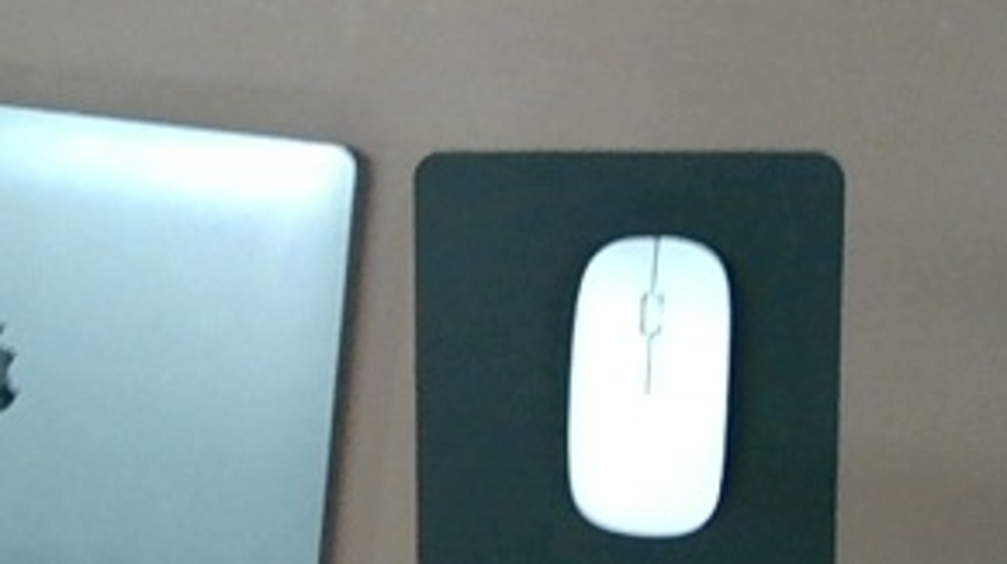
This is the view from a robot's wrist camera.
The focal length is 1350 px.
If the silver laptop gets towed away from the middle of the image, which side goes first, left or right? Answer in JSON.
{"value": "left"}
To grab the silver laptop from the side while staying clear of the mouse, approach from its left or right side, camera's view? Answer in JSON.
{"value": "left"}
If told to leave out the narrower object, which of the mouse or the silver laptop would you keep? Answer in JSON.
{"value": "the silver laptop"}
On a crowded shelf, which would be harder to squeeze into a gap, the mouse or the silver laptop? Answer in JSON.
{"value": "the silver laptop"}
